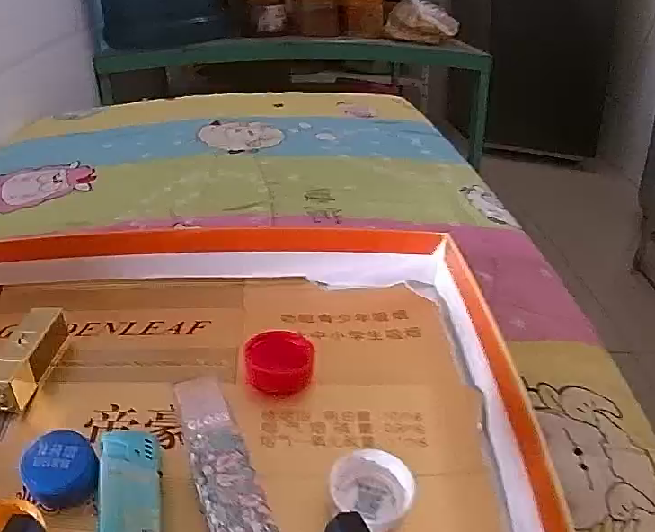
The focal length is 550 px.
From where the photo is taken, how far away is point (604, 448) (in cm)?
22.0

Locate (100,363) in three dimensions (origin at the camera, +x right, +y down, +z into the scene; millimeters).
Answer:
(-105, 44, 237)

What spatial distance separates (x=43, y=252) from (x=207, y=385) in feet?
0.487

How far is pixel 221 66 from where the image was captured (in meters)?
1.762

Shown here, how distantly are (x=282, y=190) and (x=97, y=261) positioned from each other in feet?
0.551

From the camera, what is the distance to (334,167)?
18.41 inches

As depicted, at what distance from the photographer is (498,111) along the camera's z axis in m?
2.073

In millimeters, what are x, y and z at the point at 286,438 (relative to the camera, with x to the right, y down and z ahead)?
(-15, 66, 207)

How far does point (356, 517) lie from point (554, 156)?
2.369m

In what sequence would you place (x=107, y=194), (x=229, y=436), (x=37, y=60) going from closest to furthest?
(x=229, y=436)
(x=107, y=194)
(x=37, y=60)

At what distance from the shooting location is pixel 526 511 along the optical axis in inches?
6.86

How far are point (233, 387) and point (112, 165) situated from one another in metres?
0.319

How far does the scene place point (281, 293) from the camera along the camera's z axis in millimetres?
294

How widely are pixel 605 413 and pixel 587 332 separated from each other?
0.066 metres

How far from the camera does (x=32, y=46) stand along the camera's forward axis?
27.10 inches

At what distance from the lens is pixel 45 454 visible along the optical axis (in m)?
0.172

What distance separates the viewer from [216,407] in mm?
192

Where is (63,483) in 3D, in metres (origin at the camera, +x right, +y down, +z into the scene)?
(-0.091, 0.075, 0.166)

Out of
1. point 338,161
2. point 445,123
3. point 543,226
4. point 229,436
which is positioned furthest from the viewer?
point 445,123

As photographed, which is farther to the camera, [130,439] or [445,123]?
[445,123]

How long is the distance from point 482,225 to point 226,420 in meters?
0.271

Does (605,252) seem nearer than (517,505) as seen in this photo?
No

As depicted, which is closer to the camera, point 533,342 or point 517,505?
point 517,505
